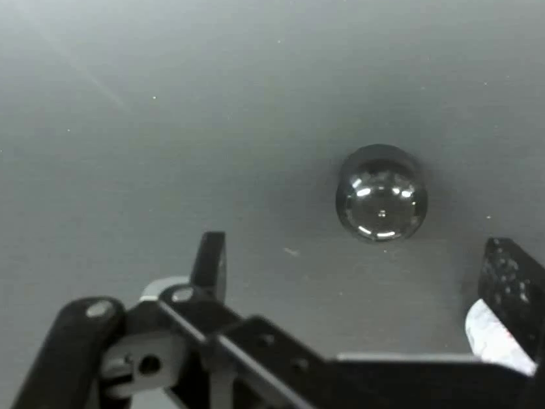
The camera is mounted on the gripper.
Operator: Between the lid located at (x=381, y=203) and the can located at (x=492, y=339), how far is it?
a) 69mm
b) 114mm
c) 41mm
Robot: b
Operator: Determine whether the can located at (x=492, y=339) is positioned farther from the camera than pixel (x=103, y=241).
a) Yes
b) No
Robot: b
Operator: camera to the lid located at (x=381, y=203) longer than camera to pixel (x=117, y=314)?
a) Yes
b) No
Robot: a
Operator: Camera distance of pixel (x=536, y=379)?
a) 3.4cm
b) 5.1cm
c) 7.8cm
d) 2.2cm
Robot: c
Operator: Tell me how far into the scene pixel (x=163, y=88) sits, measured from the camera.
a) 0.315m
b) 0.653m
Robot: a
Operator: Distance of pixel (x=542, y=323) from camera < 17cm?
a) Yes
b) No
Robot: a
